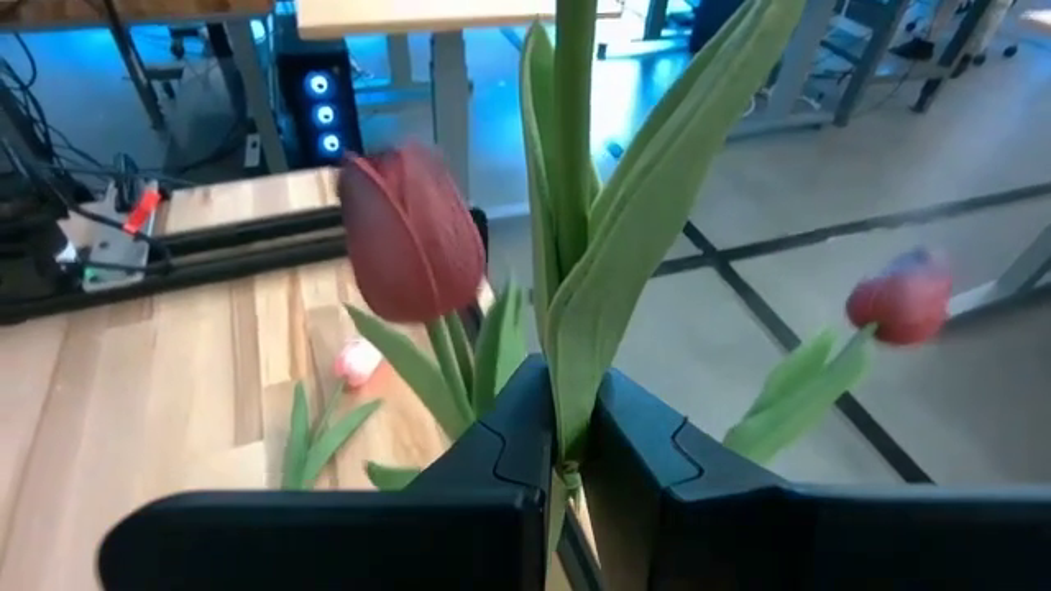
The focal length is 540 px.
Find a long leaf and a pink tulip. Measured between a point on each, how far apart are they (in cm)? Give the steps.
Long leaf: pixel (345, 427), depth: about 42.9 cm
Pink tulip: pixel (899, 301), depth: about 19.2 cm
Difference in the image plane: about 29.9 cm
Depth difference = 42.9 - 19.2 = 23.7 cm
Distance = sqrt(difference in the image plane^2 + depth difference^2) = sqrt(29.9^2 + 23.7^2) = 38.2 cm
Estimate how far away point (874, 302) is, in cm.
19.8
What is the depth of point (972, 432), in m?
1.450
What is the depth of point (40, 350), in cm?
47.3
